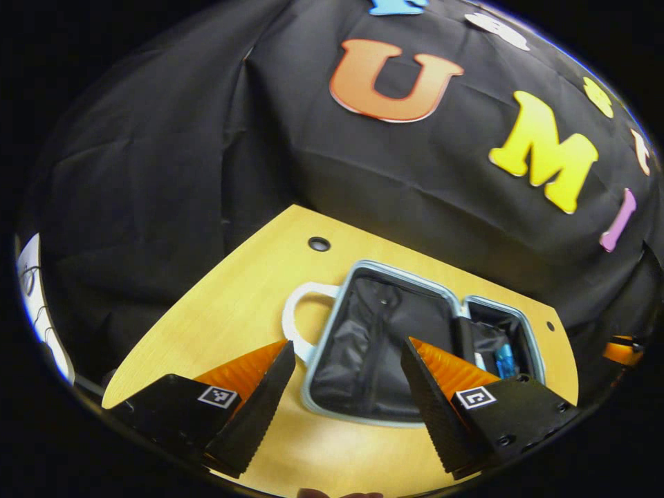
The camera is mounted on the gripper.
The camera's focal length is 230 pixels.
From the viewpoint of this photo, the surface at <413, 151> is 0.420 m away.
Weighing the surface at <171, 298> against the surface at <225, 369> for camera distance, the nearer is the surface at <225, 369>.
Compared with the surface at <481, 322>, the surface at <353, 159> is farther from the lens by 0.102 m.
